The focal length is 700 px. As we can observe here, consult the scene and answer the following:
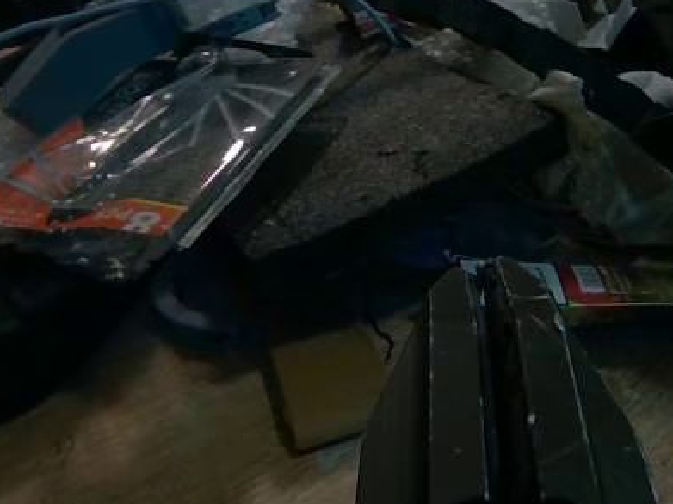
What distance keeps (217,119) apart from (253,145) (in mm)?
26

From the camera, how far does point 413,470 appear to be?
0.239ft

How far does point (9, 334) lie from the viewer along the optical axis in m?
0.24

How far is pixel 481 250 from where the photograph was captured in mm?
300

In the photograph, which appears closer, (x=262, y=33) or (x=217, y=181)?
(x=217, y=181)

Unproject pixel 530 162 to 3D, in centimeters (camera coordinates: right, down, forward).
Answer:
(7.9, -3.6, 27.8)

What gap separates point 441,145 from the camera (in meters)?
0.28

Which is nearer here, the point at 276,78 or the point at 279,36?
the point at 276,78

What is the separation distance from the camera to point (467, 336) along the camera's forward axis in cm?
8.5

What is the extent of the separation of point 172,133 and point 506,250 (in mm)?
145

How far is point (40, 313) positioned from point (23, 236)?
29 millimetres

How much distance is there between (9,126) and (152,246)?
0.14 meters

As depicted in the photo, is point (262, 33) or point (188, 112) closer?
point (188, 112)

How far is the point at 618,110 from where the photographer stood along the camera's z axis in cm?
28.8

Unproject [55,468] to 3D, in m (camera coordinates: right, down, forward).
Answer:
(-0.086, 0.067, 0.240)

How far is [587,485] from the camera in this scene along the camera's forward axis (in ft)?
0.21

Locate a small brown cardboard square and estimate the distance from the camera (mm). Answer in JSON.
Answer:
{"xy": [321, 382], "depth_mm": 258}

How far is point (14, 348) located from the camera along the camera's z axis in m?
0.24
